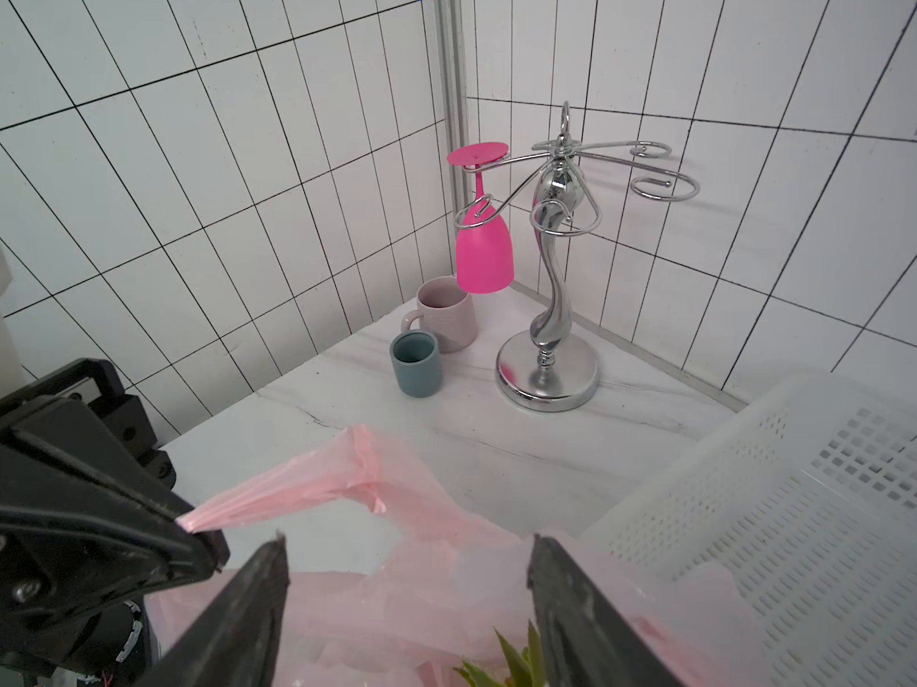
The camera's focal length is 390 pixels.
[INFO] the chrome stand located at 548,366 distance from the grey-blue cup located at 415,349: 7.9 in
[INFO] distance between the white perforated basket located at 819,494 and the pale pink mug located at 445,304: 19.6 in
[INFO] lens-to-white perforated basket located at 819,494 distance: 15.8 in
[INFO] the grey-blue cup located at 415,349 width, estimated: 2.7 in
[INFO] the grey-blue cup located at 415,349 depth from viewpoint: 23.8 in
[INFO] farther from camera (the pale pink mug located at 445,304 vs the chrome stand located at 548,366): the pale pink mug
